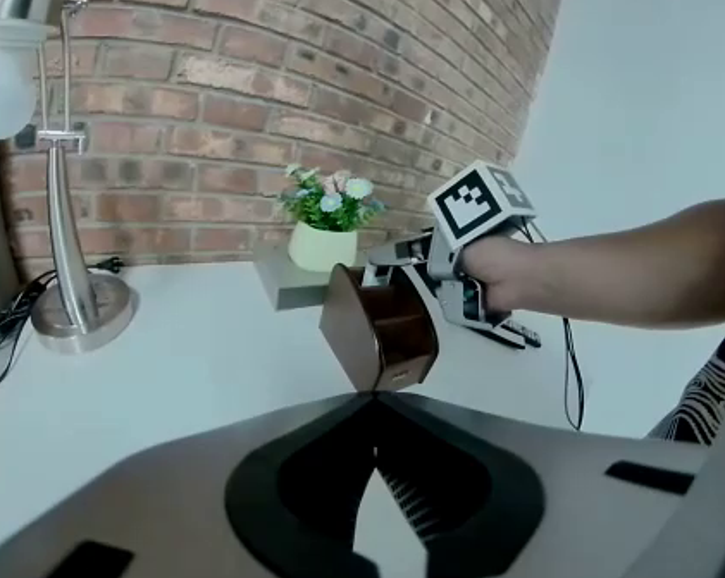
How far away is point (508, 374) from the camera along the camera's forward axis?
42.7cm

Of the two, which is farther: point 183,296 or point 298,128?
point 298,128

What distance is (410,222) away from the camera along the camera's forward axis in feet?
2.449

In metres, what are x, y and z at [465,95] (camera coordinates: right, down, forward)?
(0.288, -0.543, 0.585)

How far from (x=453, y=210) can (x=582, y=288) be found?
13.5cm

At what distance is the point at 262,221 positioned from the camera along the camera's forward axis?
50.5 centimetres

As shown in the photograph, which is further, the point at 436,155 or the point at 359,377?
the point at 436,155

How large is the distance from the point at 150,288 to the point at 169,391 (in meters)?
0.219

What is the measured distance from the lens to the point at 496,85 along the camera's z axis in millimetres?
615

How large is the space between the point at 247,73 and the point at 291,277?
0.362m

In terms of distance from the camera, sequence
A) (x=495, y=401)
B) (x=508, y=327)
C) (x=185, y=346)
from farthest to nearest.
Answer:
1. (x=508, y=327)
2. (x=495, y=401)
3. (x=185, y=346)

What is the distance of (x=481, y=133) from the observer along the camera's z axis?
69.7cm

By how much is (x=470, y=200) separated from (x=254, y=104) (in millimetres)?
404

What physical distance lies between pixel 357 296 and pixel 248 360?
167mm

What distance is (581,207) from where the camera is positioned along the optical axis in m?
0.703

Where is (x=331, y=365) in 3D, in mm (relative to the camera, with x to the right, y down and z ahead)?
(-43, 107, 357)

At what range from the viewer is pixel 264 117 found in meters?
0.394

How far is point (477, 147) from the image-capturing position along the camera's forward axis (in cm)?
72.4

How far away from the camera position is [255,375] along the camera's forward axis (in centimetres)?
30.8

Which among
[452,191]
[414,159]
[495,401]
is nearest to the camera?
[452,191]

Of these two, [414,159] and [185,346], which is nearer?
[185,346]

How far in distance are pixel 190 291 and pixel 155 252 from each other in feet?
0.391

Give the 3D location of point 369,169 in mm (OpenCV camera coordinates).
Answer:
(15, -282, 572)
